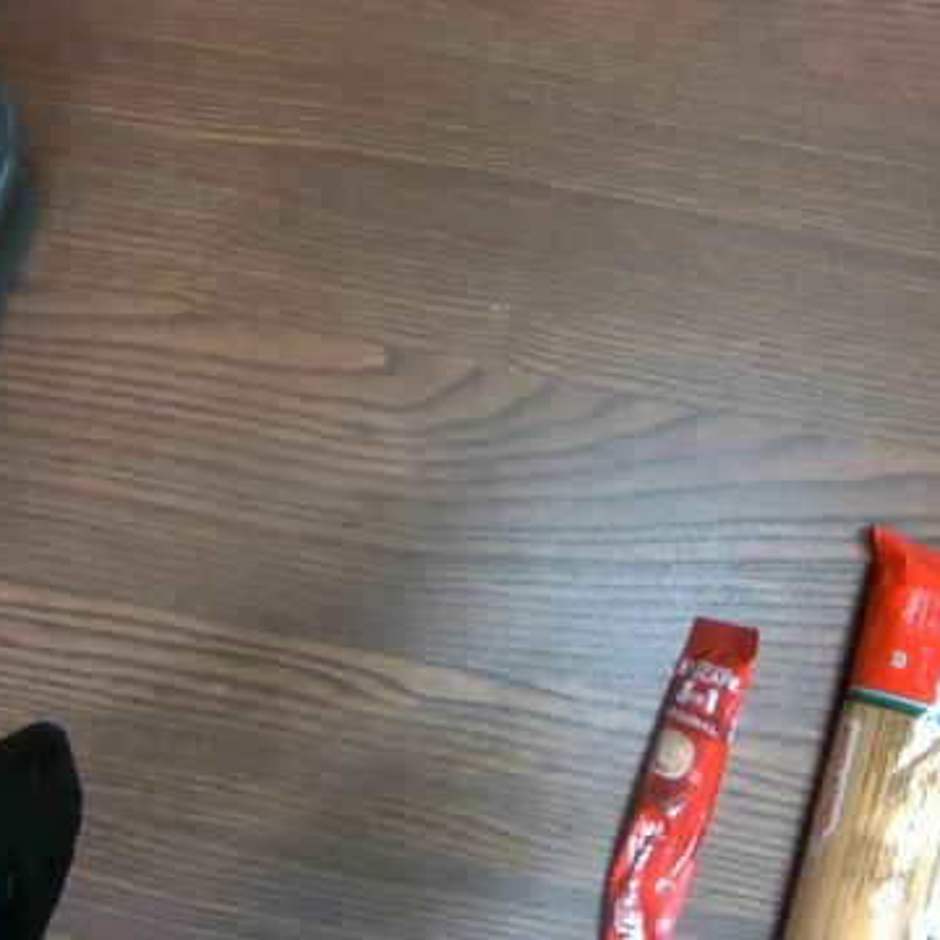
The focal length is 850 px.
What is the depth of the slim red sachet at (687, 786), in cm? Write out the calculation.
Actual size ~ 2.7 cm
Endpoints: (644, 773), (716, 795)
Size in the image = sqrt((716 - 644)**2 + (795 - 773)**2) = 75 px
Distance from the camera = focal length * actual size / size in the image = 850 * 2.7 / 75 = 30.6 cm
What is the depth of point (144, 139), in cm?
36.9
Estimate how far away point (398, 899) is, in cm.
30.8
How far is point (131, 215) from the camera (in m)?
0.36
